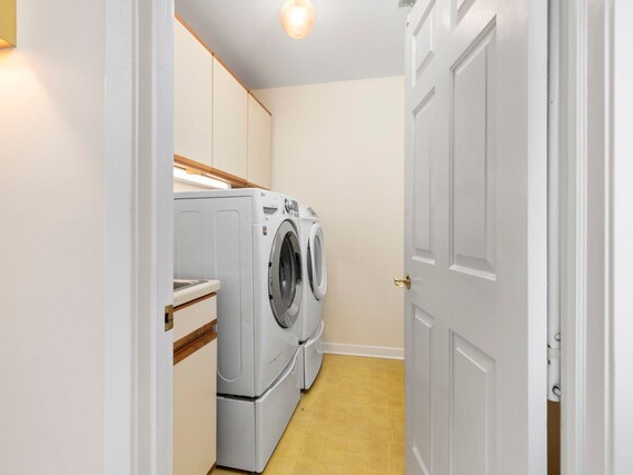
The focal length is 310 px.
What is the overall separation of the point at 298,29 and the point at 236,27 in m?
0.74

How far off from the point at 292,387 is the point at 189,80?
1.81m

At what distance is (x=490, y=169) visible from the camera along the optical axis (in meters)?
0.67

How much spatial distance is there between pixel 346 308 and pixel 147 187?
246 centimetres

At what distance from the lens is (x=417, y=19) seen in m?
1.11

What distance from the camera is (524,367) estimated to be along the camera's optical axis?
0.56 m

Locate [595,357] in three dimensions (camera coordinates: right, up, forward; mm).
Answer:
(384, -166, 435)

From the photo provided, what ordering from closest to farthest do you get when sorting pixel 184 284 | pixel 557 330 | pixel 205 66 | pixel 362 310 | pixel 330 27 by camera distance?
pixel 557 330 < pixel 184 284 < pixel 205 66 < pixel 330 27 < pixel 362 310

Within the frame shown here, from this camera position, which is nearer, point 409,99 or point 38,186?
point 38,186

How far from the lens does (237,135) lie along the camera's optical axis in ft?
7.15

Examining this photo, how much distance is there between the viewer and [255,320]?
1.40 metres

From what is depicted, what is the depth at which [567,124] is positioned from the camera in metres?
0.48

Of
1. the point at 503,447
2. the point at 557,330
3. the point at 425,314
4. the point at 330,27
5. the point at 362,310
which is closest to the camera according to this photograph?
the point at 557,330

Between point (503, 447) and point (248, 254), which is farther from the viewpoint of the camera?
point (248, 254)

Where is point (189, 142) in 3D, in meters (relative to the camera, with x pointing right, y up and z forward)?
(-0.68, 0.50, 1.61)

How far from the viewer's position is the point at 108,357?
21.8 inches

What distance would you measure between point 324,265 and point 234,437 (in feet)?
4.53

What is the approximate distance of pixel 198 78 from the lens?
1.67 m

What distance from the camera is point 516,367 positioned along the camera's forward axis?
58 centimetres

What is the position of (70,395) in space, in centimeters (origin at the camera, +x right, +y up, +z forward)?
(-48, -30, 57)

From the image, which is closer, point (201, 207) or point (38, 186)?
point (38, 186)

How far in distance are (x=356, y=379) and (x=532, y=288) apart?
208 cm

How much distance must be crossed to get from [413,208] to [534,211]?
652mm
